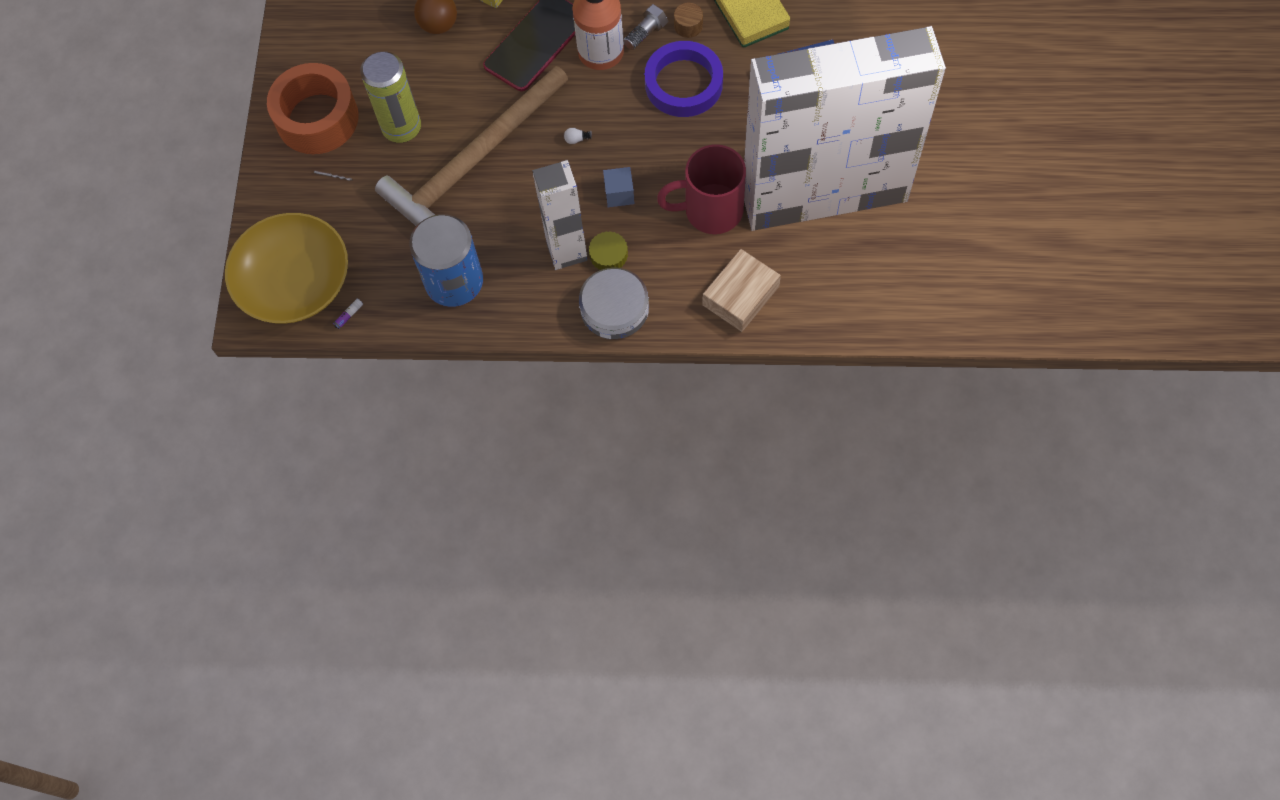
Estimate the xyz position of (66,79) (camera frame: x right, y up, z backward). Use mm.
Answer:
(-1131, 632, -2774)

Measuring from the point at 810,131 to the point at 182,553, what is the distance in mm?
1389

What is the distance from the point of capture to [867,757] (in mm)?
2238

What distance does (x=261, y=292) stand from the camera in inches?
69.68

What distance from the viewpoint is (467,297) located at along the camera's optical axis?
1.743m

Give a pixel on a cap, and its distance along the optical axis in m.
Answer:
(608, 250), 1.761 m

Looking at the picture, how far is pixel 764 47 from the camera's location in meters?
1.887

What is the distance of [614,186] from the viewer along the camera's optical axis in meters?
1.775

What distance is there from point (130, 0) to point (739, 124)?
1.593m

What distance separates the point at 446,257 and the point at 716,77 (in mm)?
454

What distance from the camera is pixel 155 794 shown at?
7.397 ft

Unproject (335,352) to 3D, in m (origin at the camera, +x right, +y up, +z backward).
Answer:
(-0.379, 0.059, -1.750)

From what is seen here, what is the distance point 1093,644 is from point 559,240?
1180 mm

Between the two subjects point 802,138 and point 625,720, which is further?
point 625,720

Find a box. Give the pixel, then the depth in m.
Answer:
[838,126], 1.592 m

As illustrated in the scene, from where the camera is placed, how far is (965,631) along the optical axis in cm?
230.8

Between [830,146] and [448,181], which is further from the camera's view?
[448,181]

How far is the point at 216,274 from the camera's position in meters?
2.601

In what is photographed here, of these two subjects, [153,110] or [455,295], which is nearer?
[455,295]
